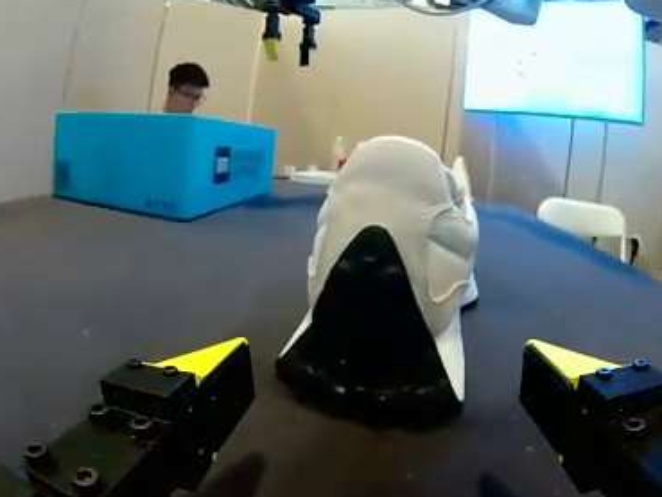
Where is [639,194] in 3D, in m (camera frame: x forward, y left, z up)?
(1.795, -1.928, 0.286)

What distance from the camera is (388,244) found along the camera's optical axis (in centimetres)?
14.4

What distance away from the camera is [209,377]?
0.09 m

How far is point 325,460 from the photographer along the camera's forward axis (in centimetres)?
13.4

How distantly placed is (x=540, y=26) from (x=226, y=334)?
2.10m

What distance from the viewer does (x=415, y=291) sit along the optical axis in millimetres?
148

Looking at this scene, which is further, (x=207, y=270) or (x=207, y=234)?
(x=207, y=234)

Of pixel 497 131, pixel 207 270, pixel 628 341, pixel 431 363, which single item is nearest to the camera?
pixel 431 363

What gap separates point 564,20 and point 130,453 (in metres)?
2.15

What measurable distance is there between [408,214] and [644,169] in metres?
2.54

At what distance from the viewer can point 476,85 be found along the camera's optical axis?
75.11 inches

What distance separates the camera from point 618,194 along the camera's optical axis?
183.0cm

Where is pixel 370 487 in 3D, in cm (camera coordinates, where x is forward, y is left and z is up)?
(12.1, -1.1, -8.9)

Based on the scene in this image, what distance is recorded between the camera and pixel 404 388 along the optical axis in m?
0.15

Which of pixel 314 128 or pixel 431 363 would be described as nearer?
pixel 431 363

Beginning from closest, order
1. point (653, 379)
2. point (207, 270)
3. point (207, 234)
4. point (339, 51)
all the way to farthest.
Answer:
point (653, 379) → point (207, 270) → point (207, 234) → point (339, 51)

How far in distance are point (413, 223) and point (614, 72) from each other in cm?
186.5

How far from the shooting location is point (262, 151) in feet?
2.39

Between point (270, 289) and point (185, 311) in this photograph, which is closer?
point (185, 311)

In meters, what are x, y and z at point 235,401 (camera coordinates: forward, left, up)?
(0.106, 0.030, -0.046)

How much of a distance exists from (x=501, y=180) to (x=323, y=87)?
1.37 metres

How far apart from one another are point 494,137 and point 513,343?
2148mm

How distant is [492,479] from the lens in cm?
12.0
